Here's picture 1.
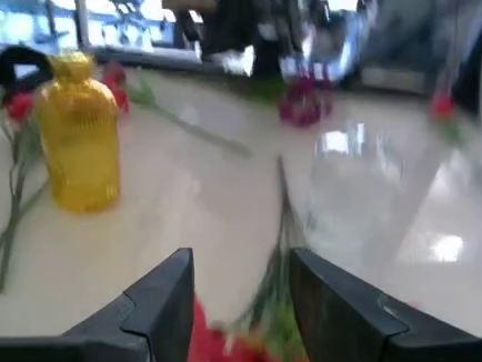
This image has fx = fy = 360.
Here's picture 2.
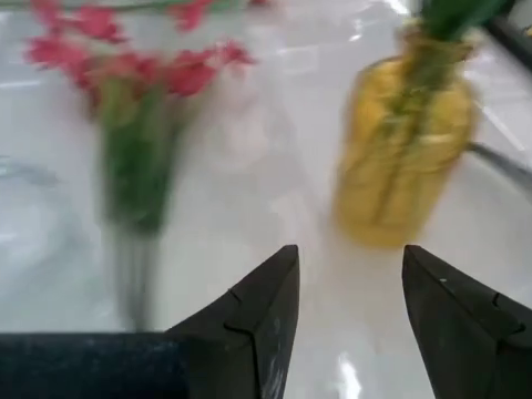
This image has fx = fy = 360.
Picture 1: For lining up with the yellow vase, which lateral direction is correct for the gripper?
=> left
